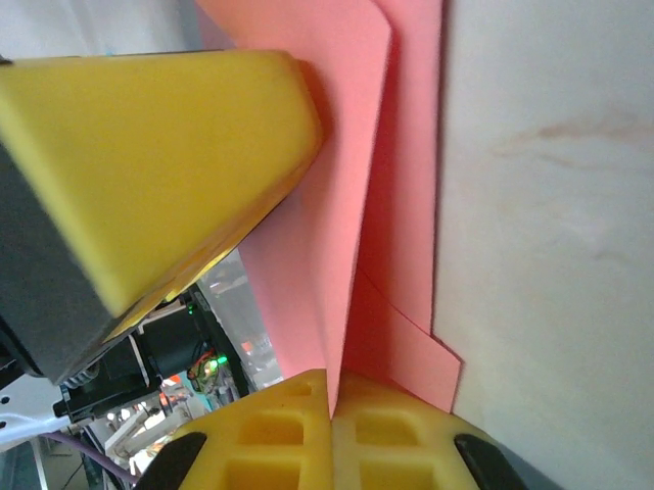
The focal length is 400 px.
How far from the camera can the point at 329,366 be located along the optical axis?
0.077 m

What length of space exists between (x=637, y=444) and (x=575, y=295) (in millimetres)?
16

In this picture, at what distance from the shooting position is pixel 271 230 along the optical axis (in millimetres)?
102

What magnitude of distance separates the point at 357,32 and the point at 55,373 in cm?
7.4

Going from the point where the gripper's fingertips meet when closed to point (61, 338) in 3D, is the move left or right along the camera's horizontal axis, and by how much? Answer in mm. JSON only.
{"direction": "left", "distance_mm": 43}

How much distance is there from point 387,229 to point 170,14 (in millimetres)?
121

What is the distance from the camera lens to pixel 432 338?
6.5 cm

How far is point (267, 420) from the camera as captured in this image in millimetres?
72

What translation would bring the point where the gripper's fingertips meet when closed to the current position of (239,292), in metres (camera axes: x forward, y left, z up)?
(0.130, 0.049, 0.007)

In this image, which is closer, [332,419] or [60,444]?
[332,419]

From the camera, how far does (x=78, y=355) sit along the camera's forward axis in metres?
0.063

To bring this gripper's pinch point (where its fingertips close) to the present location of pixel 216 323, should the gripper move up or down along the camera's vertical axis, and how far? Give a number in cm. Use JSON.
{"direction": "down", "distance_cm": 4.5}

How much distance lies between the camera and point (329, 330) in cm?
7.4

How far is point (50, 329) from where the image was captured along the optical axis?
6.2 centimetres

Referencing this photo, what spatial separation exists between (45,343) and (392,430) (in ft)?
0.202

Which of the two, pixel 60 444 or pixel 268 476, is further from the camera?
pixel 60 444

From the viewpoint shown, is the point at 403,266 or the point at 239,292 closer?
the point at 403,266

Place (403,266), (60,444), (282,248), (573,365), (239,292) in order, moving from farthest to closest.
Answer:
(60,444) > (239,292) > (282,248) > (403,266) > (573,365)

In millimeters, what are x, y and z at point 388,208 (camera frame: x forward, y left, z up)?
(61, -10, 6)

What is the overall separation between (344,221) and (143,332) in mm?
388

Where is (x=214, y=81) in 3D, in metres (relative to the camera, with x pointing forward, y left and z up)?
(0.052, 0.014, 0.021)

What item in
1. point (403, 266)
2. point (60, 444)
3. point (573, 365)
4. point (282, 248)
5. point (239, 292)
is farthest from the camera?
point (60, 444)

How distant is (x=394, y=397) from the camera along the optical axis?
75 mm

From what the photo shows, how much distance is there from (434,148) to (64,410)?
401 millimetres

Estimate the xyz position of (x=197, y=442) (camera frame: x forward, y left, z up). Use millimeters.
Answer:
(61, 19, -30)

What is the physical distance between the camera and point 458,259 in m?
0.054

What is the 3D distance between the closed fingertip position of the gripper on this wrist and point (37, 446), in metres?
1.002
